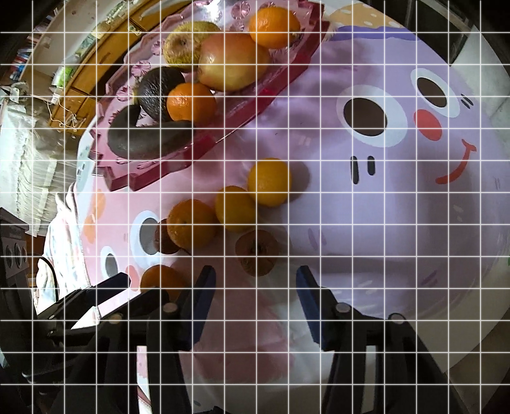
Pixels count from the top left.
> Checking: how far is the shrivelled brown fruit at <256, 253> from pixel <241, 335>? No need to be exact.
approximately 9 cm
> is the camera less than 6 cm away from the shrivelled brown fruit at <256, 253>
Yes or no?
no
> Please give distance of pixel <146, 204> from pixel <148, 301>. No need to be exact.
approximately 13 cm
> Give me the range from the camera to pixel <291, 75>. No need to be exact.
approximately 8 cm
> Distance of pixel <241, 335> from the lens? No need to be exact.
approximately 16 cm
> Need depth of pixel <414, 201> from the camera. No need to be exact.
approximately 12 cm
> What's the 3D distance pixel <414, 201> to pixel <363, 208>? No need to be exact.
approximately 5 cm
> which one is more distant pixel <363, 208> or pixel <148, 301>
pixel <363, 208>
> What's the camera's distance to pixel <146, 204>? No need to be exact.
approximately 20 cm
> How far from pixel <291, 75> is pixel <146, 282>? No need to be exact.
approximately 19 cm
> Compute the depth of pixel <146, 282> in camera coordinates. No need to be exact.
approximately 15 cm
